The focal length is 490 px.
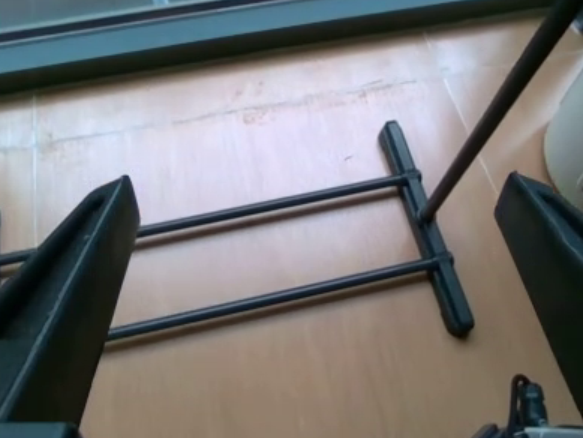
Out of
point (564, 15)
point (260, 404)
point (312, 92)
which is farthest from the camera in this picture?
point (312, 92)

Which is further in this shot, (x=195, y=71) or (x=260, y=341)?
(x=195, y=71)

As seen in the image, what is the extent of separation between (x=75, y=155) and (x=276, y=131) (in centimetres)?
36.6

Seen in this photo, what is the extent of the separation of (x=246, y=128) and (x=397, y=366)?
490mm

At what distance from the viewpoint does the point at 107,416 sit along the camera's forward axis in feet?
2.294

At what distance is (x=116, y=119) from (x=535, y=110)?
0.807m

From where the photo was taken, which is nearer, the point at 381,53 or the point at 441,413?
the point at 441,413

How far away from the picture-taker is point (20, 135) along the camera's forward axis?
0.888m

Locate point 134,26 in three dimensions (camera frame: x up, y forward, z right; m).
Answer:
(0.373, 0.934, -0.304)

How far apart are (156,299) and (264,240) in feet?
0.645

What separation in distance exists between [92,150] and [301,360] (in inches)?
20.59

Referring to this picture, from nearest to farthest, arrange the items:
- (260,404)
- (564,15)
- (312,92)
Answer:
1. (564,15)
2. (260,404)
3. (312,92)

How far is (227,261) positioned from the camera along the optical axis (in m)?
0.803

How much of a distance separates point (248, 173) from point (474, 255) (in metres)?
0.412

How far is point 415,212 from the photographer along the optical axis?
0.830 meters

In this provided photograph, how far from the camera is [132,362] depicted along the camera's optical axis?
733 mm

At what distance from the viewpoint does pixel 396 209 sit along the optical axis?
0.854 meters

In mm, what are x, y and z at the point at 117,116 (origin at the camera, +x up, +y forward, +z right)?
(194, 911, -326)

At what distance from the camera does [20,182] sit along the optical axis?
2.784 feet

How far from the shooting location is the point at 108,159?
87.2 centimetres

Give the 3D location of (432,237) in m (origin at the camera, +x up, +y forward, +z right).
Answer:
(-0.030, 0.805, 0.230)

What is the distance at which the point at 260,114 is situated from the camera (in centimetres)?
92.3

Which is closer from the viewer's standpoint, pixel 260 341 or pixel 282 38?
pixel 260 341
